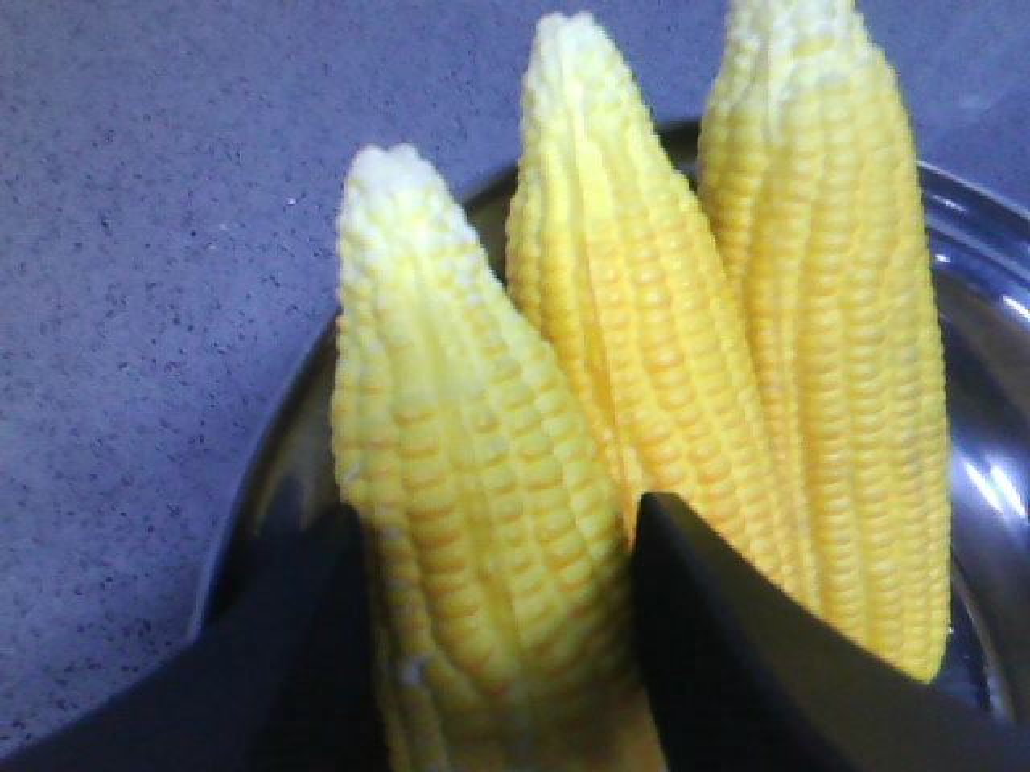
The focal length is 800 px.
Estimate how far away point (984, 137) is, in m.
0.44
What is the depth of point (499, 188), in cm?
15.9
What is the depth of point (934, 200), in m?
0.20
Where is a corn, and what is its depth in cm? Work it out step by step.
Location: (470, 470)
Edges: (341, 491), (593, 443)
Size in pixels = √((593 - 341)² + (491 - 443)²) = 257 px
Actual size ≈ 3.5 cm
Distance = focal length · actual size / size in pixels = 800 · 3.5 / 257 = 10.9 cm
